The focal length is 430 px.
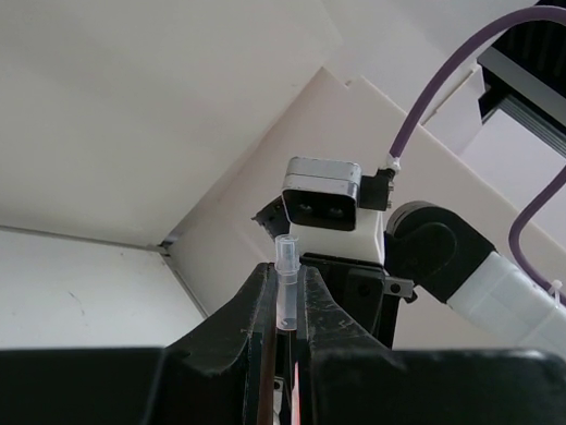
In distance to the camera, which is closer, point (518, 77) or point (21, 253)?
point (21, 253)

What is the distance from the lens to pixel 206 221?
3.145 feet

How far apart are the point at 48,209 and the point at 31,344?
0.233 meters

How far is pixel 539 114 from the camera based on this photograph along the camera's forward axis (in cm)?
357.6

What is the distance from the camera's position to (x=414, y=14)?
922mm

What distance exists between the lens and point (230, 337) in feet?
0.276

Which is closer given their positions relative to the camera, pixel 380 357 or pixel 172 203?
pixel 380 357

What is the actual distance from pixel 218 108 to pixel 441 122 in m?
1.170

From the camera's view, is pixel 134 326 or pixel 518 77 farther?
pixel 518 77

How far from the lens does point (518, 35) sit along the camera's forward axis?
334.1 centimetres

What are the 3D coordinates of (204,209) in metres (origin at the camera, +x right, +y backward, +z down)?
(-0.175, -0.963, -0.005)

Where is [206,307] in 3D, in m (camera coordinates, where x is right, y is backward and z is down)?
(-0.155, -0.866, 0.193)

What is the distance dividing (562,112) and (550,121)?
0.119 metres

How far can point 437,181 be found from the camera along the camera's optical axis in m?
0.733

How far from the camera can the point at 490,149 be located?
76.63 inches

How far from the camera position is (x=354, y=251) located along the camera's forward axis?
0.834ft

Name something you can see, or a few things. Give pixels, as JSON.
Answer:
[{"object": "small clear pen cap", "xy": [288, 276]}]

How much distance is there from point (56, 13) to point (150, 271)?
467mm
